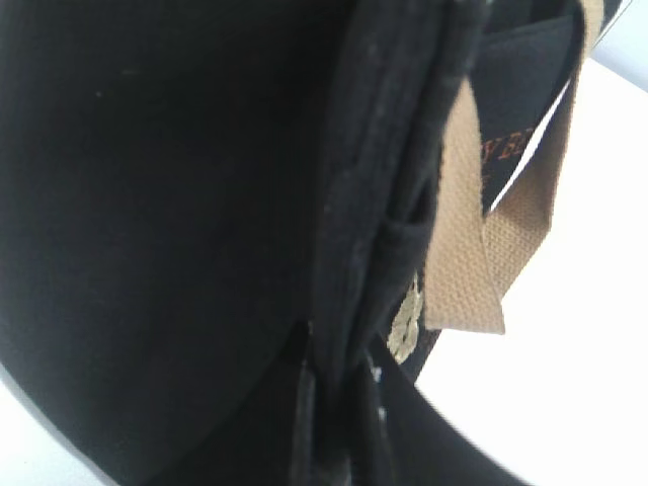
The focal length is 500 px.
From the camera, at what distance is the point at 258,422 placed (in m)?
0.08

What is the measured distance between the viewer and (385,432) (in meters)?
0.07

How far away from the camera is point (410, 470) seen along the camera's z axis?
0.06 metres

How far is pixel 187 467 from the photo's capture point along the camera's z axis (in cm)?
6.5

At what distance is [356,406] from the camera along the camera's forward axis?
0.08m

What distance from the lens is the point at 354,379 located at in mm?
90

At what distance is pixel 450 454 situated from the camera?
6.9cm

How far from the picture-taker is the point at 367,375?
91 millimetres

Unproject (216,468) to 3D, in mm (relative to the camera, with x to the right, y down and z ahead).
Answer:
(-14, 31, 64)

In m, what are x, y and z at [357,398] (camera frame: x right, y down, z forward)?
(0.005, 0.029, 0.085)

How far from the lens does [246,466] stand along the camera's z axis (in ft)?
0.21

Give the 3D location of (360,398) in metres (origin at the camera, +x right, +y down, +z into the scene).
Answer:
(0.006, 0.029, 0.084)
